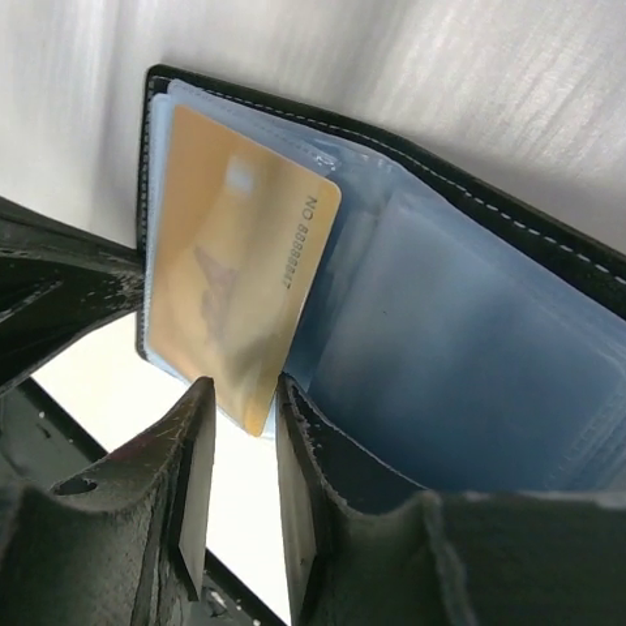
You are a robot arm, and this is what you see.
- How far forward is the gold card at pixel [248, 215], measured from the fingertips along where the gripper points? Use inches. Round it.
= 1
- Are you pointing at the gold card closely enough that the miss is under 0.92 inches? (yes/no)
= no
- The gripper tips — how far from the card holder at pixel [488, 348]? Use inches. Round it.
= 3
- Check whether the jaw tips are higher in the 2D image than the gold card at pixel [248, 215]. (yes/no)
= no
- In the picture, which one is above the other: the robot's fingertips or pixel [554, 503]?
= the robot's fingertips
